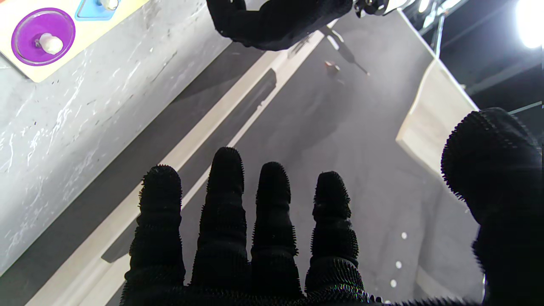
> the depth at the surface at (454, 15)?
124.2 inches.
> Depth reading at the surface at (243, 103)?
24.0 inches.
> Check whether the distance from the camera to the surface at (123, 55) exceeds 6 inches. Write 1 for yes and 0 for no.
1
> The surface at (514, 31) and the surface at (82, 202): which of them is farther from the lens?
The surface at (514, 31).
